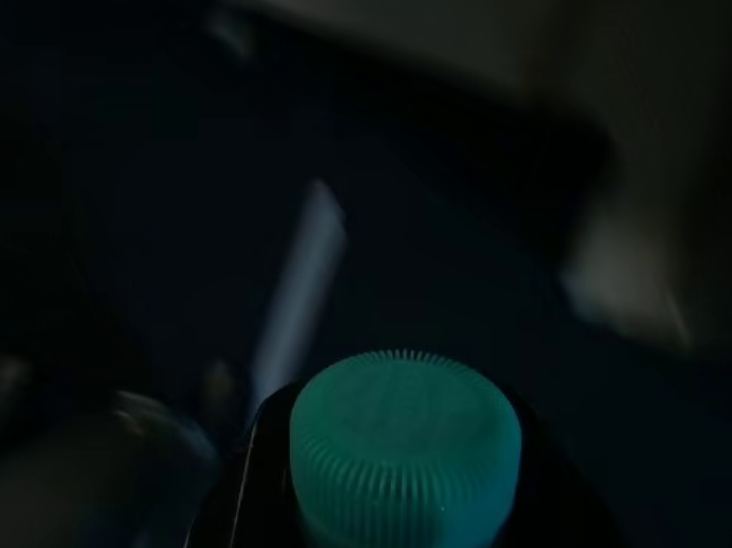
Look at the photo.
sensor-to-spot at pixel (489, 506) distance (m):
0.062
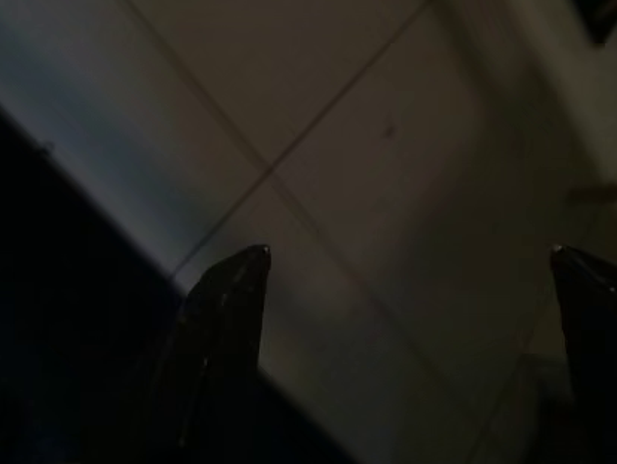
sensor-to-spot at pixel (443, 230) distance (m):
0.944
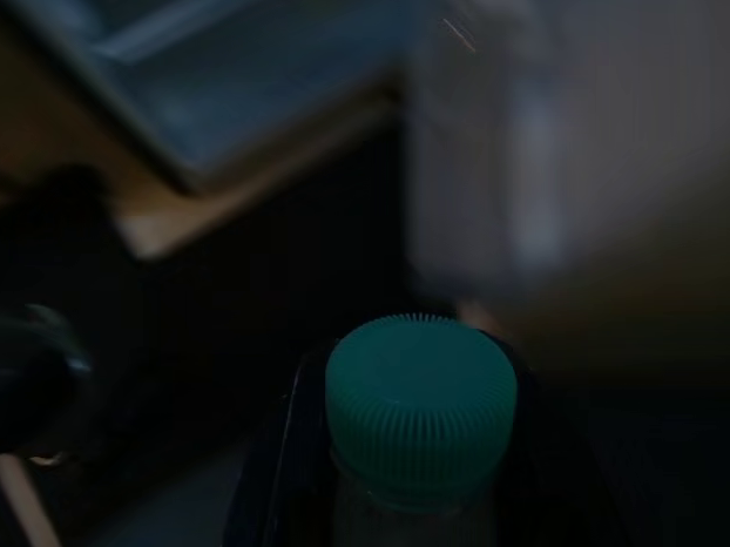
sensor-to-spot at pixel (163, 140) distance (m):
0.609
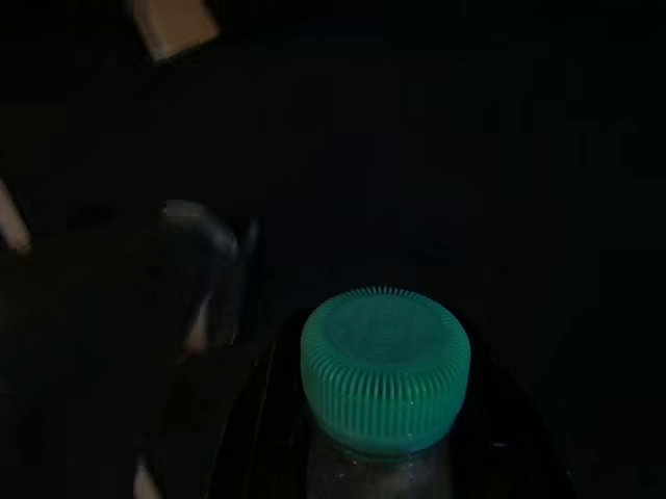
sensor-to-spot at pixel (430, 307) distance (m):
0.076
